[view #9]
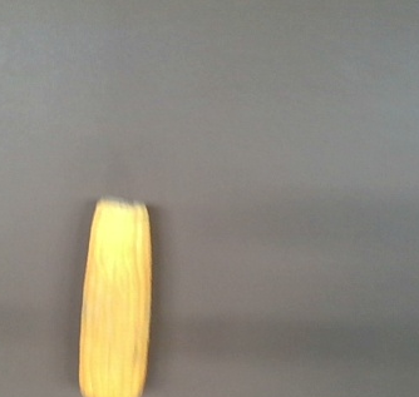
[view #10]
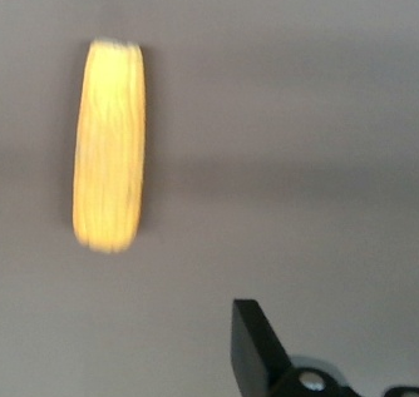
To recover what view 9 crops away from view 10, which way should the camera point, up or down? down
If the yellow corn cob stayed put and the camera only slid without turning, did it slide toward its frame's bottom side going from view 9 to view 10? yes
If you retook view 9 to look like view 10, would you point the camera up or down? down
